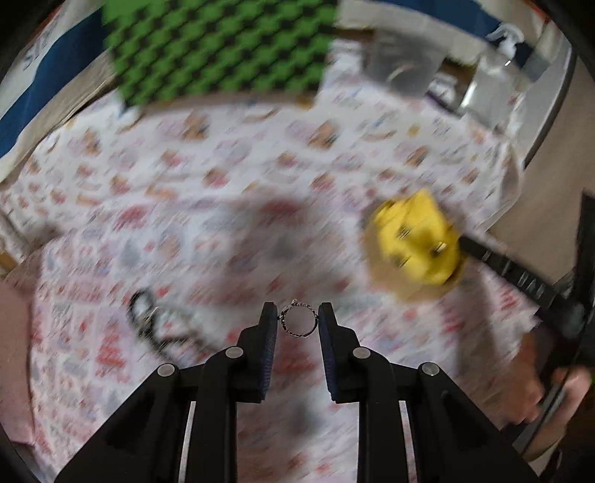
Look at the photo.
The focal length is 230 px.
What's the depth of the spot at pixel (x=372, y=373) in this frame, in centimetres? Roughly 6.3 centimetres.
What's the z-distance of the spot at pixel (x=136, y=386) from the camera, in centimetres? 13.7 centimetres or so.
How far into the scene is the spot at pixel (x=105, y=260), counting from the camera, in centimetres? It's roughly 19.8 centimetres from the lens.
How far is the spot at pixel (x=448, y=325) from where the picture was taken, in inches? That's 7.9 inches.
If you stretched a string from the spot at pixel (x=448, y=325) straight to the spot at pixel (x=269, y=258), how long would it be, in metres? roughly 0.210 metres
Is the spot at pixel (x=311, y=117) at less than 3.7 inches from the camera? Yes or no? no
